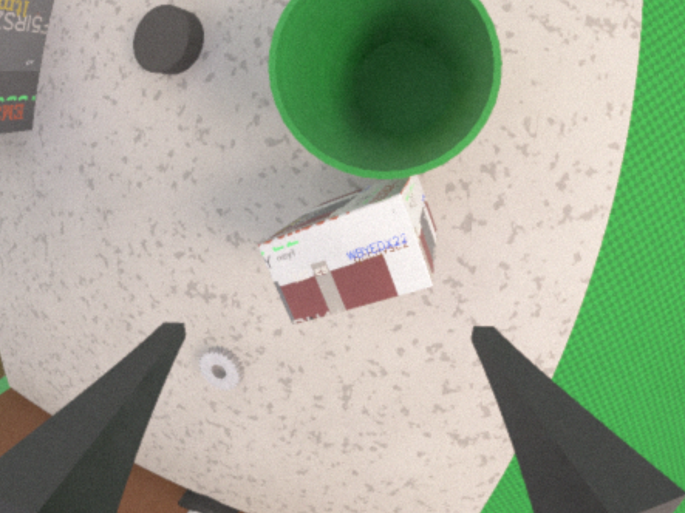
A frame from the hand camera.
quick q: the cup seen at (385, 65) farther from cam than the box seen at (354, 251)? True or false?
true
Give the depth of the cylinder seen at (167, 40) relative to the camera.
236 millimetres
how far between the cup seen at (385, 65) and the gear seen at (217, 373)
266 millimetres
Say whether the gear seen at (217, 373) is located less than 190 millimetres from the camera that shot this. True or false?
false
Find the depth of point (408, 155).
176 millimetres
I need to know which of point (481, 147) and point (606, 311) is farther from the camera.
point (606, 311)
